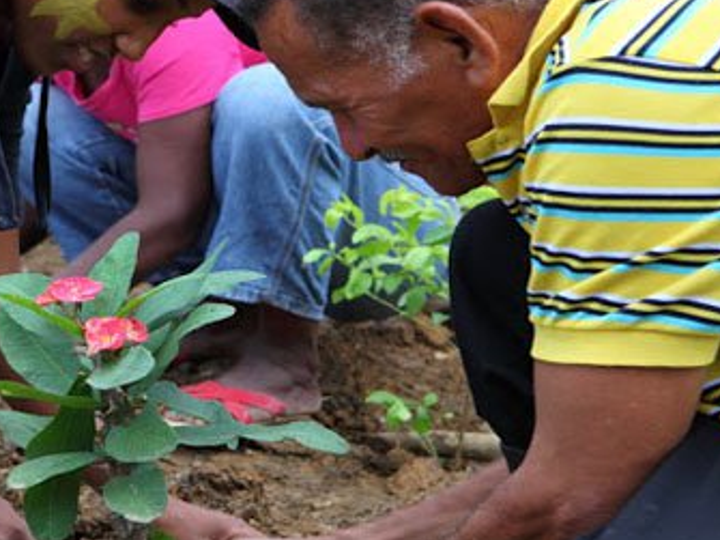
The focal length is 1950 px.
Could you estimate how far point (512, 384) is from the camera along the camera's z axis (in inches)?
101

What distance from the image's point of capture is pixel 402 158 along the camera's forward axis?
236 centimetres

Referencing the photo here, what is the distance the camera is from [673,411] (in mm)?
2122

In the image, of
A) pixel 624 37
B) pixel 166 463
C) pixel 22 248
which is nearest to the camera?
pixel 624 37

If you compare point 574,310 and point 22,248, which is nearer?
point 574,310

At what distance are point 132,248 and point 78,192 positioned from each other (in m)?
1.95

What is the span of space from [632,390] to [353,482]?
66.5 inches

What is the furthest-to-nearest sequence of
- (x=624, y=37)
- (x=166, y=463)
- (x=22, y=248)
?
1. (x=22, y=248)
2. (x=166, y=463)
3. (x=624, y=37)

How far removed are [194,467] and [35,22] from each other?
1128 mm

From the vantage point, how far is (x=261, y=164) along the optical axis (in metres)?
4.01

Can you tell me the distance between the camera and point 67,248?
4.50 meters

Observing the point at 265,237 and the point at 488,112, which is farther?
the point at 265,237

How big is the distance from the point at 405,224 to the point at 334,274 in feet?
2.44

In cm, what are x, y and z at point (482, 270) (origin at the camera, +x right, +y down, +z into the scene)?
(16, 0, 260)

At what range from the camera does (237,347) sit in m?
4.19

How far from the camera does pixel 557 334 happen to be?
211 cm

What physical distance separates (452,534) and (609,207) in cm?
54

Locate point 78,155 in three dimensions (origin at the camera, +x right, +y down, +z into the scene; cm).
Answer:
(-63, -26, 437)

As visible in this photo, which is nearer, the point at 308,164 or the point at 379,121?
the point at 379,121

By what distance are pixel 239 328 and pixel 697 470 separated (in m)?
2.08

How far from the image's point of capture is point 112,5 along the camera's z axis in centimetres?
274

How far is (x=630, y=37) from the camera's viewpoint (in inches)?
80.6

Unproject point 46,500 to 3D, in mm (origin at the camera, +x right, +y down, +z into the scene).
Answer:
(-398, 292, 2460)
